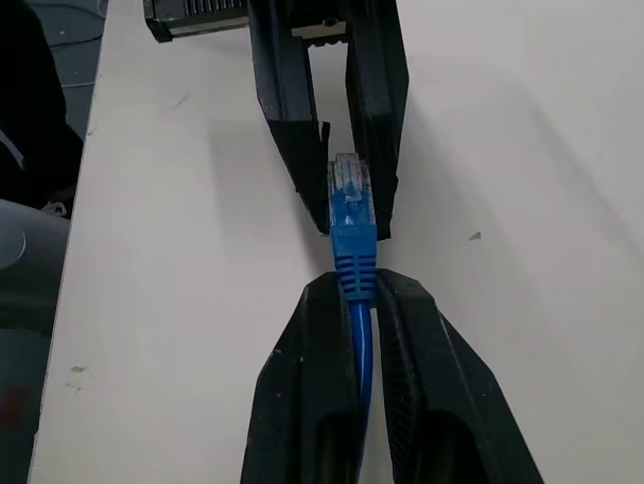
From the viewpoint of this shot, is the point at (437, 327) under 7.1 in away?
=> yes
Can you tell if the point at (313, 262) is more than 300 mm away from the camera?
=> no
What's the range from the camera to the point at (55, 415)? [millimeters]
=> 136 mm
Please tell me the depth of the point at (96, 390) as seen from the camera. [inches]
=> 5.5 in
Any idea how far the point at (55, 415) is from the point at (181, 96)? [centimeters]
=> 15.3 cm
